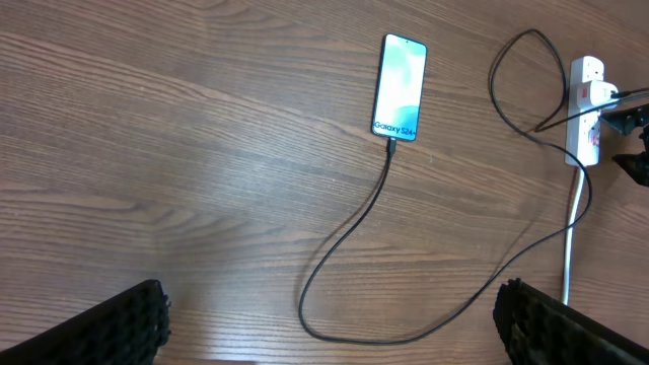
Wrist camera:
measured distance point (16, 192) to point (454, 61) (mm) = 623
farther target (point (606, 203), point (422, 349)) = point (606, 203)
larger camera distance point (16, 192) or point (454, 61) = point (454, 61)
